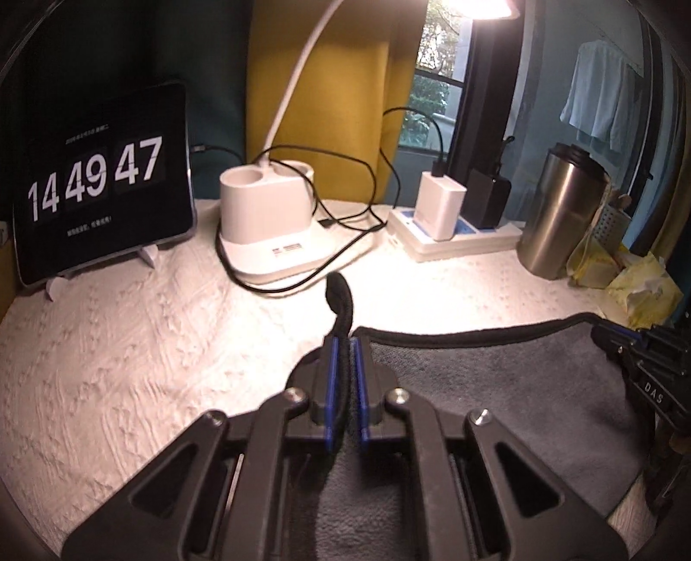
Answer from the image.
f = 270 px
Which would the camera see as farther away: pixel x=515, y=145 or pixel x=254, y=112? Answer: pixel x=515, y=145
